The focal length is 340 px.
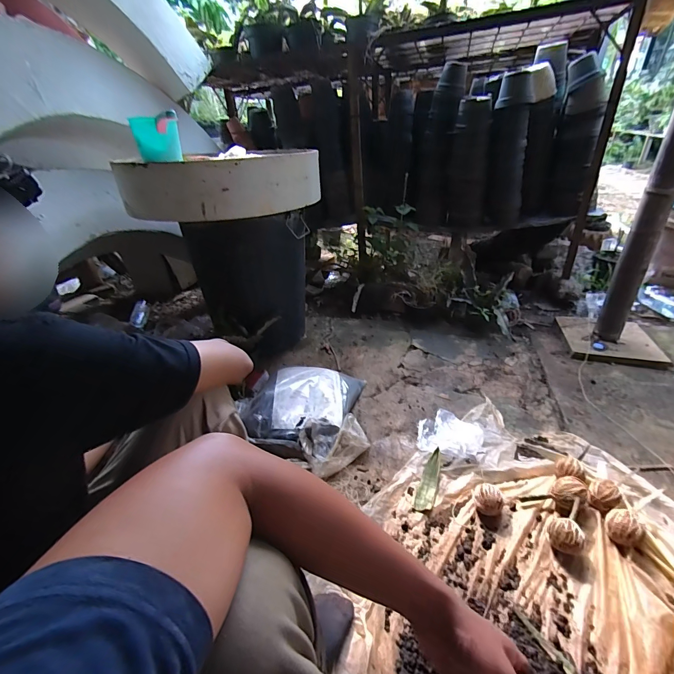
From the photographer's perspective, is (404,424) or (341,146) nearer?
(404,424)

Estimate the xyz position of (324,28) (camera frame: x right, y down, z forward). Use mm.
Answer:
(-58, -1428, 1586)

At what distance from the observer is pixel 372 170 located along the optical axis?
1.799 m

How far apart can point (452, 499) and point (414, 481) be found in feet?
0.304

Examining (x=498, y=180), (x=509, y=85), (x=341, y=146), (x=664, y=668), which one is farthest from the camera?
(x=341, y=146)

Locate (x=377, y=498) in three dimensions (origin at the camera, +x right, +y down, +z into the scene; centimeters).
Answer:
(9.7, 38.1, 80.9)

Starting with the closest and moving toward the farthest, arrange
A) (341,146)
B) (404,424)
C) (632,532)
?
1. (632,532)
2. (404,424)
3. (341,146)

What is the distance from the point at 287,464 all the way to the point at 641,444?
41.78 inches

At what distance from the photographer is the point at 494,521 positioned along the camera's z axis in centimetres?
75.5

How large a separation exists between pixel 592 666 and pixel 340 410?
682mm

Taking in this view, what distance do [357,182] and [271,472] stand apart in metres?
1.639

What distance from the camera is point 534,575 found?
663 millimetres

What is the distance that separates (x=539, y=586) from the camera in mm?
649

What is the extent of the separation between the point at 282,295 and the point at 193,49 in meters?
1.202

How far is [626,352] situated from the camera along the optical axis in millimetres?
1248

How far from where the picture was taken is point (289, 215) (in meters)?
1.125

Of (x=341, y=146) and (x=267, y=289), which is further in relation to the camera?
(x=341, y=146)

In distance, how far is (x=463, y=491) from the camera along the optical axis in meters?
0.820

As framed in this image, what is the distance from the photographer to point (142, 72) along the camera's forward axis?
127.2 centimetres

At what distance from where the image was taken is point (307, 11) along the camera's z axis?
4.720 feet

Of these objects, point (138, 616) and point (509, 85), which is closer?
point (138, 616)

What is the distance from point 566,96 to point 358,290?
1.206 meters

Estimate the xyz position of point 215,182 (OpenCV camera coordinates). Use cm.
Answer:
(-33.5, -42.5, 94.2)
